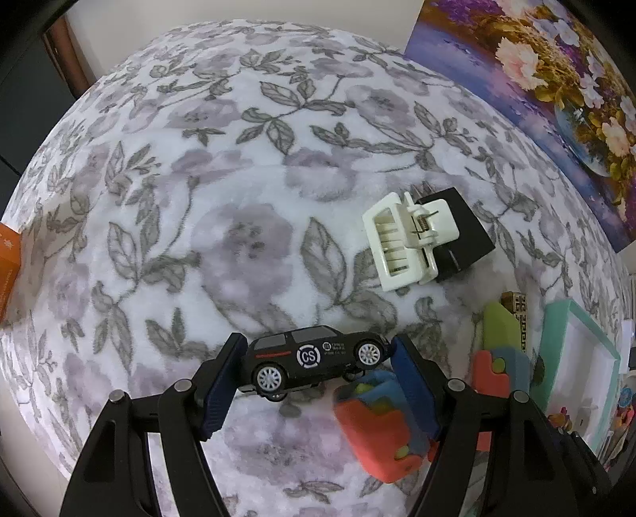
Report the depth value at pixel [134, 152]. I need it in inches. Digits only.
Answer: 6.1
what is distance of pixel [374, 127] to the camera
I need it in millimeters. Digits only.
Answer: 179
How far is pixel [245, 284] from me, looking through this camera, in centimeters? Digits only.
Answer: 13.9
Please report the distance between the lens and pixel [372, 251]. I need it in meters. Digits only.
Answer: 0.147
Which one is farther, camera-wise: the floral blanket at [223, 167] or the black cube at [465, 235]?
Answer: floral blanket
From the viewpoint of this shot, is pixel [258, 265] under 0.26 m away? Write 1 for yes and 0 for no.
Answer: 1
